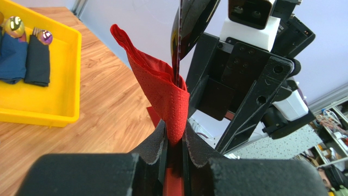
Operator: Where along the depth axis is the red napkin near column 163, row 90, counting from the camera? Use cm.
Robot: 11 cm
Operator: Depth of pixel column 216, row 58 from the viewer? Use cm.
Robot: 21 cm
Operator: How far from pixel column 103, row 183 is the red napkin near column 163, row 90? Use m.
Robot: 0.08 m
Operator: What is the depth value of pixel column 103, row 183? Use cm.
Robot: 3 cm
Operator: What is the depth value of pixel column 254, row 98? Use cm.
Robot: 17 cm
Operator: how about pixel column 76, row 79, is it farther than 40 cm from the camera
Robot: Yes
